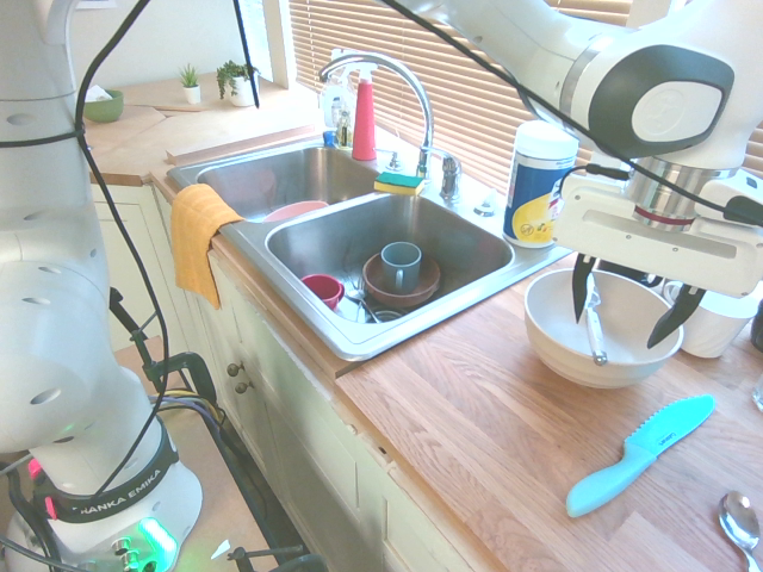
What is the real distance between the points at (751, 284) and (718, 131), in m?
0.15
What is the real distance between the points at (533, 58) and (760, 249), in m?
0.27
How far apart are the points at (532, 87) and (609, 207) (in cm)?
14.6
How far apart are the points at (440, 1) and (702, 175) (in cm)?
26.8
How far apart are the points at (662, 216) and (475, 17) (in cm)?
25.7
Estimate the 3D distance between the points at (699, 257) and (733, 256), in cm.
2.7
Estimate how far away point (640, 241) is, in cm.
47.8
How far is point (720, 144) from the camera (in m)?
0.39
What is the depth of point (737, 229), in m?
0.42
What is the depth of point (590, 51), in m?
0.37
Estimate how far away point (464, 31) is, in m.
0.41
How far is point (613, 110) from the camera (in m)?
0.35
